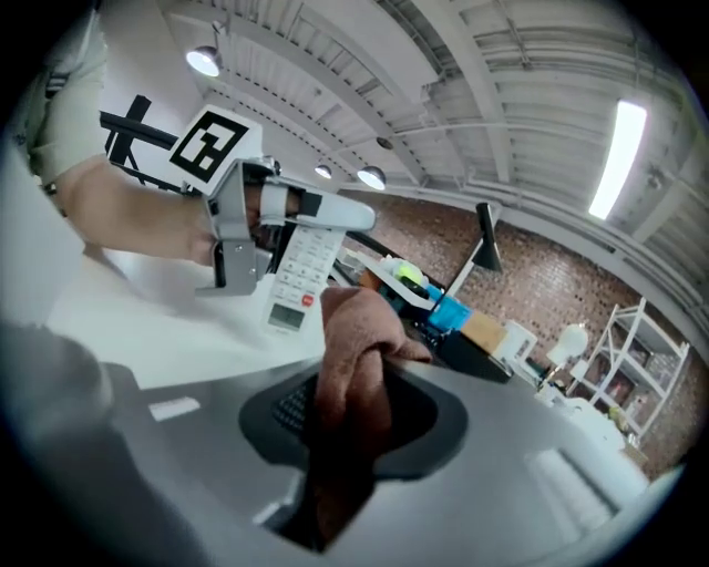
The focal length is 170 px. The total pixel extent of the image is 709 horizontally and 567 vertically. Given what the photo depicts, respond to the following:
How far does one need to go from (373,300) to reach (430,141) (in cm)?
319.9

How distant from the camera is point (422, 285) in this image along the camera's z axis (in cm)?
69.1

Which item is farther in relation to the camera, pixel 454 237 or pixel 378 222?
pixel 378 222

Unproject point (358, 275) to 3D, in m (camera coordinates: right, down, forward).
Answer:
(0.013, -0.010, 0.925)

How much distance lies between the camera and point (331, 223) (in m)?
0.137

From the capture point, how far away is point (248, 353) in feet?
0.504

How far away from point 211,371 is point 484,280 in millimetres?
2758

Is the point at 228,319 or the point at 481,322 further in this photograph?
the point at 481,322

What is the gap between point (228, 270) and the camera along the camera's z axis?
0.409 ft

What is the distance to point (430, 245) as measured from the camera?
281.7 centimetres

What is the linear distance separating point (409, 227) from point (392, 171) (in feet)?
5.728

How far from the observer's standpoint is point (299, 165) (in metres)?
4.770

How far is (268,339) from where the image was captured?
18.9cm

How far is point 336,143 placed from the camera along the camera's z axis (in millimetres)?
3660

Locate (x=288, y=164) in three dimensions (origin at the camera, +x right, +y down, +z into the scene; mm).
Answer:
(-2172, -3635, 4590)

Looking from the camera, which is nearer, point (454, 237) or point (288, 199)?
point (288, 199)

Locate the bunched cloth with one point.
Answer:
[355, 331]

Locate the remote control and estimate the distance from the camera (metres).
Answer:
(301, 266), 0.148 metres

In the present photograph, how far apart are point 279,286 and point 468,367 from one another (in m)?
0.489
